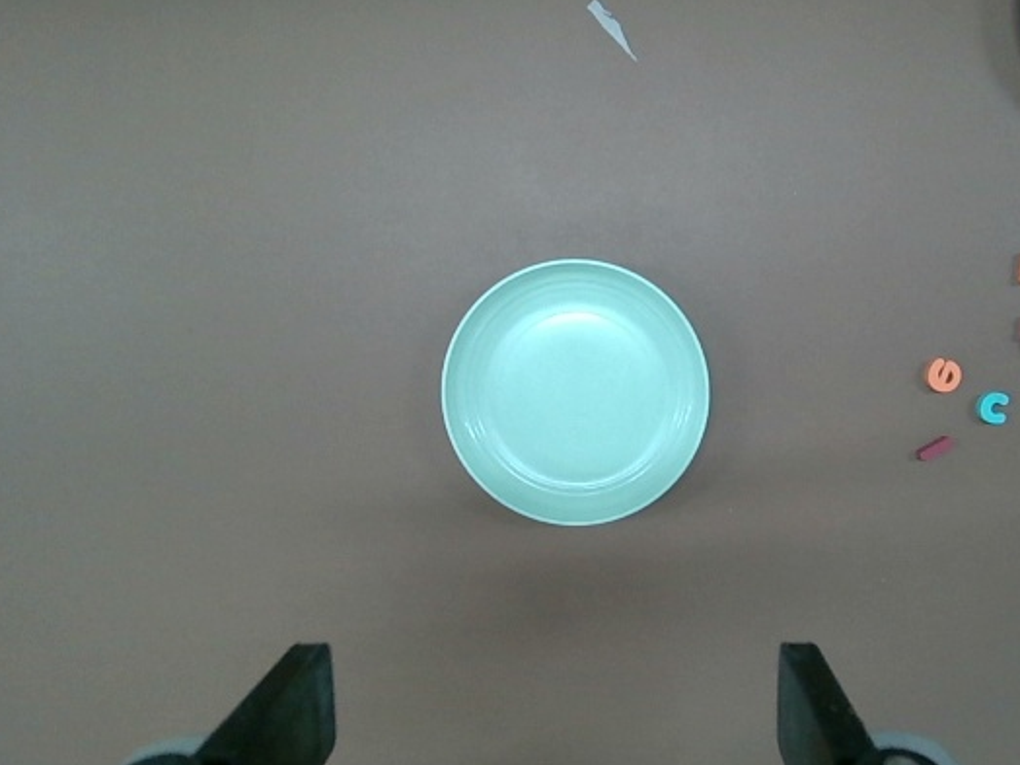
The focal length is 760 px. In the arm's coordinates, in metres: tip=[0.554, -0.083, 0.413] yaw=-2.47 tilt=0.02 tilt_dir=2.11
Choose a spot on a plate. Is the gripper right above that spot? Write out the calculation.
Plate: at (575, 366)
Going straight down, the gripper lands at: (594, 396)
Offset right in the picture: about -0.014 m
Offset up in the picture: about 0.023 m
Picture right, in the arm's axes = (cos(yaw), sin(yaw)) = (cos(-2.47), sin(-2.47)) = (-0.783, -0.622)
Picture up, in the arm's axes = (-sin(yaw), cos(yaw)) = (0.622, -0.783)
Move = offset right * picture right + offset up * picture up = -0.014 * (-0.783, -0.622) + 0.023 * (0.622, -0.783) = (0.025, -0.009) m
New position = tip + move = (0.554, -0.083) + (0.025, -0.009) = (0.579, -0.092) m
Distance to move = sqrt(0.025^2 + (-0.009)^2) = 0.027 m
Lined up (within 0.02 m)? 0.027 >= 0.02, so no
